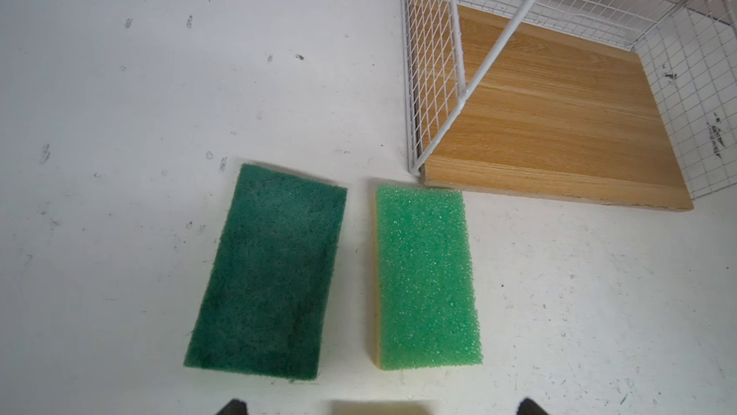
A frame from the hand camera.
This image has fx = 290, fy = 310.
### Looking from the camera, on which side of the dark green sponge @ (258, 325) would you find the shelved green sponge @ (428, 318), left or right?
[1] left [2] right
2

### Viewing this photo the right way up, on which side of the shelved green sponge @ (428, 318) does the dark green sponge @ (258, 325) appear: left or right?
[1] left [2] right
1

